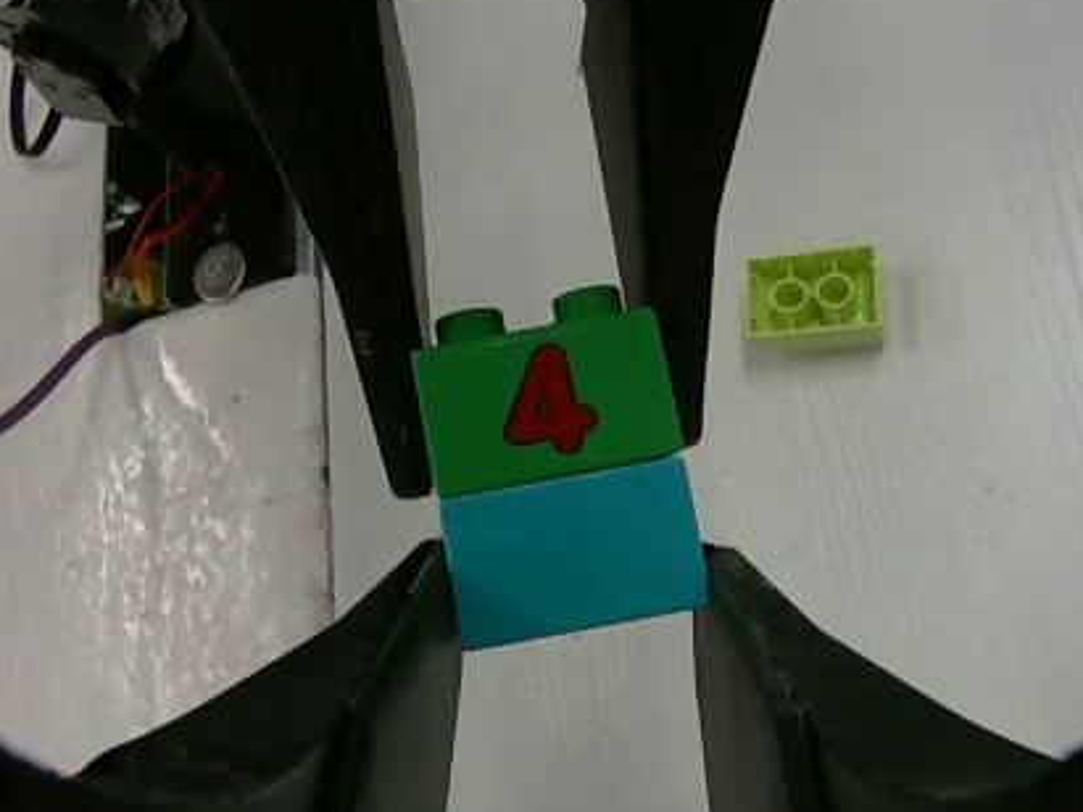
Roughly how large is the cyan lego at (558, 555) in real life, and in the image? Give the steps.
Real size ≈ 3.1 cm
Opposite edges: (453, 576), (696, 530)
Size in the image = √((696 − 453)² + (576 − 530)²) = 247 px
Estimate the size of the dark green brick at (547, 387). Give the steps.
Real size ≈ 3.2 cm
Opposite edges: (421, 411), (665, 365)
Size in the image = √((665 − 421)² + (411 − 365)²) = 248 px
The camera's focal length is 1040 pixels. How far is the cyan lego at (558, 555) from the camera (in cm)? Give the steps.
Distance from the camera = focal length × real size ÷ size in the image = 1040 × 3.1 ÷ 247 = 13.1 cm
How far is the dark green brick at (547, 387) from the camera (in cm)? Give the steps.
Distance from the camera = focal length × real size ÷ size in the image = 1040 × 3.2 ÷ 248 = 13.4 cm
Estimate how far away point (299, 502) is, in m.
0.46
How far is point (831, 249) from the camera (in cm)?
37.3
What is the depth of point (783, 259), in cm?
37.9
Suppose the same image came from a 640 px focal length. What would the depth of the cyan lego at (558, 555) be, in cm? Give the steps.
Distance from the camera = focal length × real size ÷ size in the image = 640 × 3.1 ÷ 247 = 8.0 cm
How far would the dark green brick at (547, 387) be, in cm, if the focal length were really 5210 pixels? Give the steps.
Distance from the camera = focal length × real size ÷ size in the image = 5210 × 3.2 ÷ 248 = 67.2 cm
